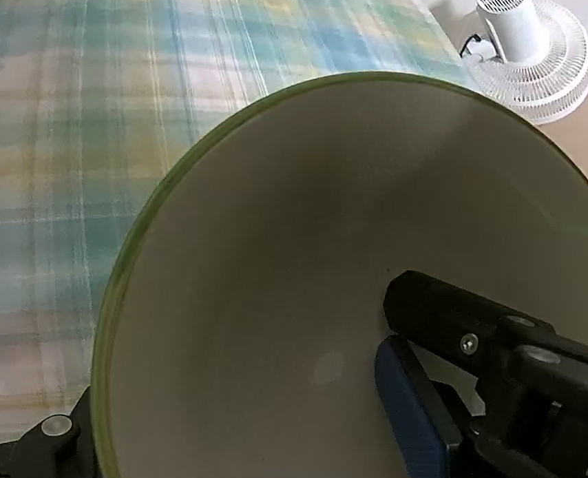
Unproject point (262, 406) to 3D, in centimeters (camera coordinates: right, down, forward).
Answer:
(-0.7, 4.2, 10.1)

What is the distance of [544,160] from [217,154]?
0.08 meters

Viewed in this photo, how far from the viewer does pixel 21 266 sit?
0.17 metres

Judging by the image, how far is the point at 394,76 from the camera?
90mm

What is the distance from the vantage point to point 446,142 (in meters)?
0.10

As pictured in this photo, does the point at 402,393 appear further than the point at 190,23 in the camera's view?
No

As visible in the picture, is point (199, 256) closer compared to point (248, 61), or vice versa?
point (199, 256)

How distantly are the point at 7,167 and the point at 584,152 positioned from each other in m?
1.33

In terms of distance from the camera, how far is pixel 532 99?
2.076 ft

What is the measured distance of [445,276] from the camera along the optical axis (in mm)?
120

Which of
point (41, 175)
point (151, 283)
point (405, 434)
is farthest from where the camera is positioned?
point (41, 175)

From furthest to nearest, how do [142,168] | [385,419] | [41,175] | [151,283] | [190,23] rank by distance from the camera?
[190,23], [142,168], [41,175], [385,419], [151,283]

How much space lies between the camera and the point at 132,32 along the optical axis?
26.1 cm

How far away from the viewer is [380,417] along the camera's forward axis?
0.12 meters

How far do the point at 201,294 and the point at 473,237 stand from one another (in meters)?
0.08

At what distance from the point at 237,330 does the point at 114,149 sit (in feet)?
0.54

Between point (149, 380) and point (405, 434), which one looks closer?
point (149, 380)

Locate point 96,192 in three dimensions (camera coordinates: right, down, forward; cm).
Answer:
(-10.4, -2.4, 20.6)

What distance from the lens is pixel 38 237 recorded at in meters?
0.18

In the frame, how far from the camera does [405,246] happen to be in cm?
11.9

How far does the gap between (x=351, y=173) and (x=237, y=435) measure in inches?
2.75

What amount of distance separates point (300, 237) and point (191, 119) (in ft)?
0.57

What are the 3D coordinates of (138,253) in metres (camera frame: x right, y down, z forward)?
(-0.025, 0.002, 0.065)
